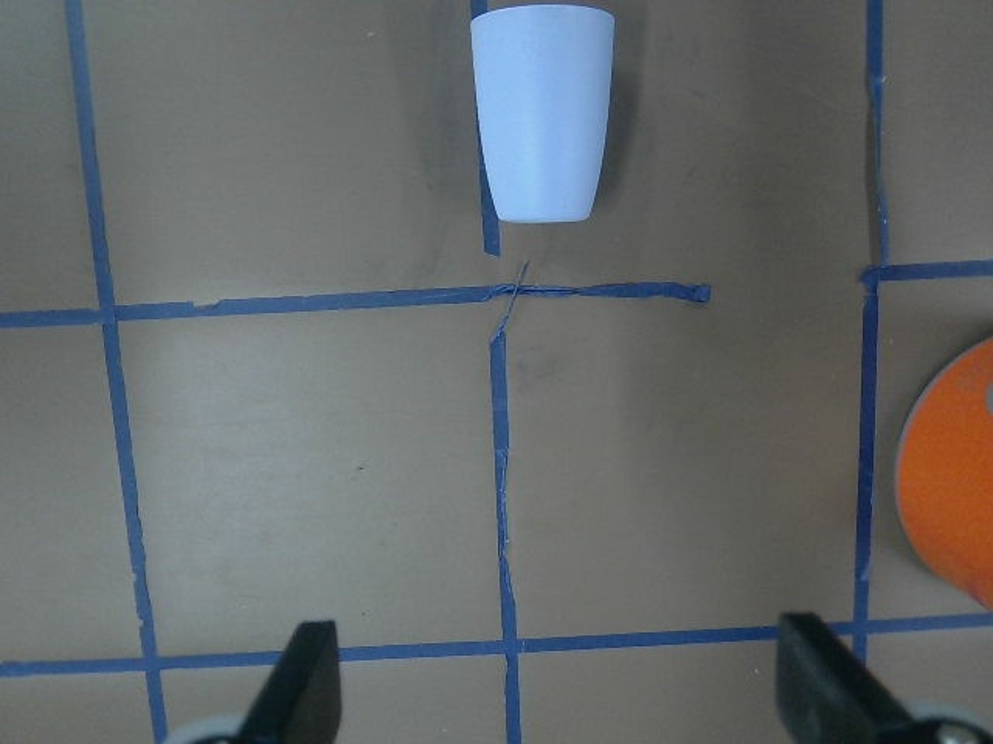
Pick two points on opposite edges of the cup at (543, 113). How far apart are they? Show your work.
Physical size ≈ 7.0 cm
Opposite edges: (479, 116), (606, 111)
Size in the image = √((606 − 479)² + (116 − 111)²) = 127 px
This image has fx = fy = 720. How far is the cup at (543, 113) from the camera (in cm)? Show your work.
Depth = focal length × physical size ÷ size in the image = 720 × 7.0 ÷ 127 = 39.7 cm
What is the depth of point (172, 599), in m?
0.483
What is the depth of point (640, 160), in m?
0.444
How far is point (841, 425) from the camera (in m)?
0.467
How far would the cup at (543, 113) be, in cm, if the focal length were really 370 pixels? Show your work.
Depth = focal length × physical size ÷ size in the image = 370 × 7.0 ÷ 127 = 20.4 cm
